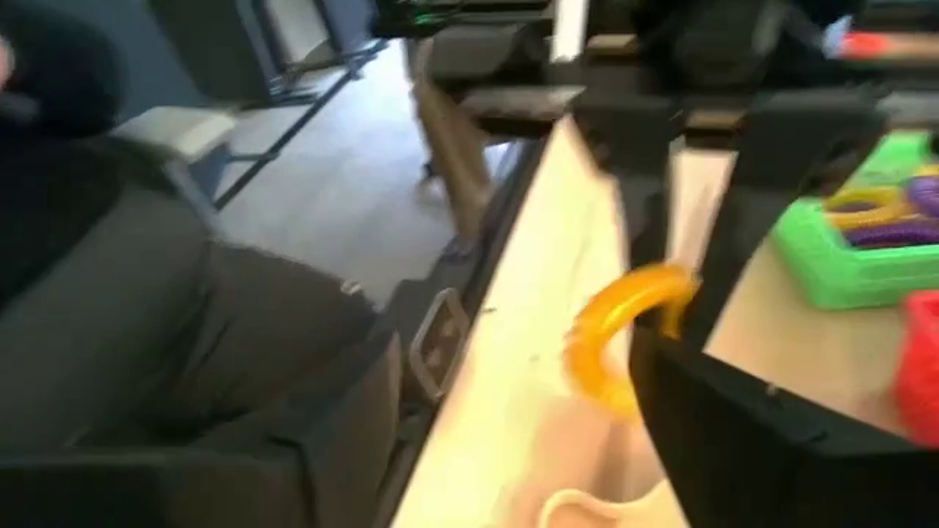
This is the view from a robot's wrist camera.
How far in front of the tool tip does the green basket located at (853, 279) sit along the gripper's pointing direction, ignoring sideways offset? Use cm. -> 11.4
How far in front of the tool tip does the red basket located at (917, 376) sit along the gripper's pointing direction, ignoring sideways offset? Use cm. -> 6.7
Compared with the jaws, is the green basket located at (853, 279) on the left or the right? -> right
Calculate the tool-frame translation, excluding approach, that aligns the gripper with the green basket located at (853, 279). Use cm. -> right by 16.9 and down by 3.1
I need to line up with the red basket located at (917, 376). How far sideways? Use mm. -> right by 167
